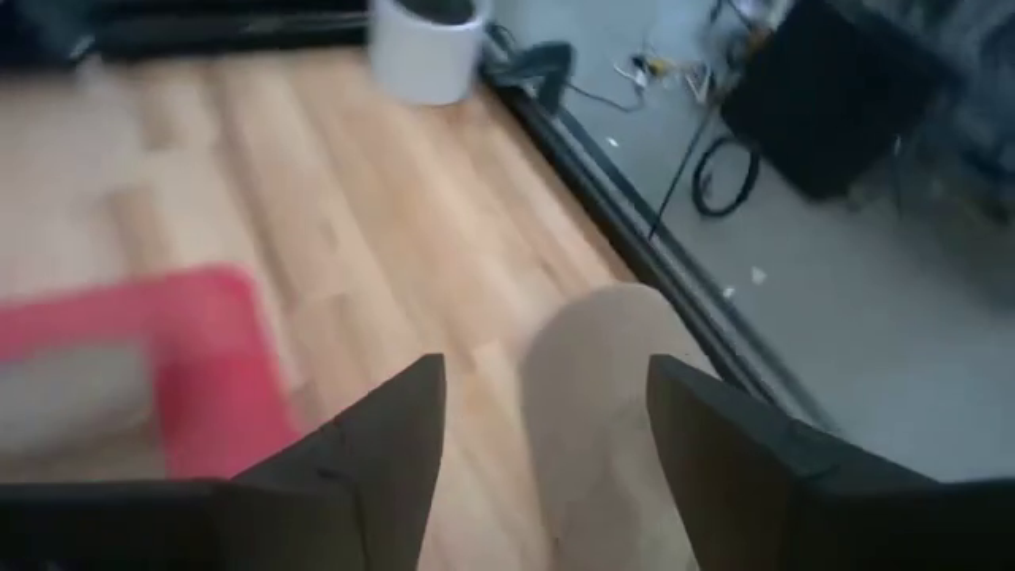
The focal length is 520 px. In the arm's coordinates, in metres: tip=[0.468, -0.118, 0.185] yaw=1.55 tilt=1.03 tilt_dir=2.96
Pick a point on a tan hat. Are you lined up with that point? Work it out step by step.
Tan hat: at (611, 398)
Going straight down, the gripper lands at: (424, 550)
Offset right in the picture ≈ 0.095 m
Offset up in the picture ≈ 0.077 m
Picture right, in the arm's axes = (cos(yaw), sin(yaw)) = (cos(1.55), sin(1.55)) = (0.021, 1.000)
Picture up, in the arm's axes = (-sin(yaw), cos(yaw)) = (-1.000, 0.021)
Move = offset right × picture right + offset up × picture up = 0.095 × (0.021, 1.000) + 0.077 × (-1.000, 0.021) = (-0.075, 0.097) m
New position = tip + move = (0.468, -0.118) + (-0.075, 0.097) = (0.393, -0.021) m
Distance to move = √((-0.075)² + 0.097²) = 0.123 m
Lined up (within 0.02 m)? 0.123 ≥ 0.02, so no
